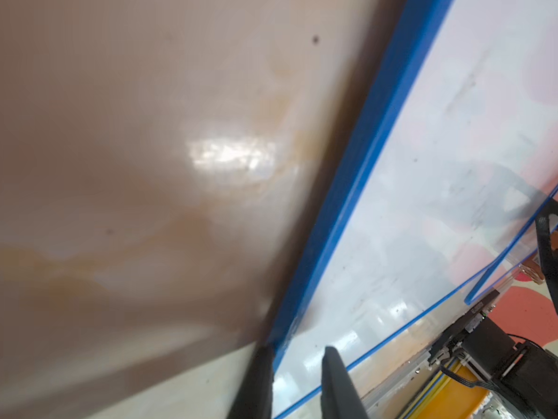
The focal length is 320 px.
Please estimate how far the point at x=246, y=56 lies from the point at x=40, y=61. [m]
About 0.022 m.
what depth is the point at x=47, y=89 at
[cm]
About 3.5 cm.
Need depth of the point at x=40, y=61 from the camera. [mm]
About 33 mm.
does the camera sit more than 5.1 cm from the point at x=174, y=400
Yes.
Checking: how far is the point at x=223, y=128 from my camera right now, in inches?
About 1.9 in.
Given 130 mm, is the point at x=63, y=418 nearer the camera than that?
Yes.
